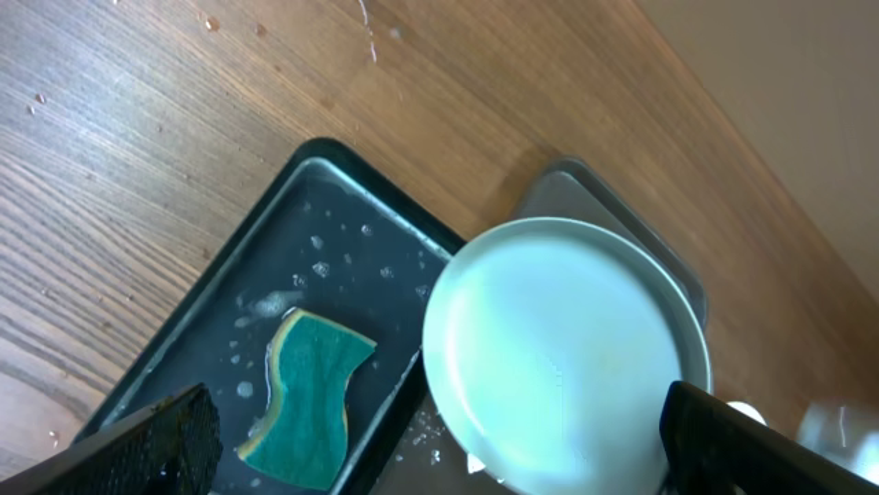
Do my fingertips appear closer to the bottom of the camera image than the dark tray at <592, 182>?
yes
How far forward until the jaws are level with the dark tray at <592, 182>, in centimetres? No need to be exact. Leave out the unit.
38
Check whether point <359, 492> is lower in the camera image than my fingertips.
yes
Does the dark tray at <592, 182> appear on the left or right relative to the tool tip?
right
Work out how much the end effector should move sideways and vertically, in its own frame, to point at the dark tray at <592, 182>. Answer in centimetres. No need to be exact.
16 right / 7 down
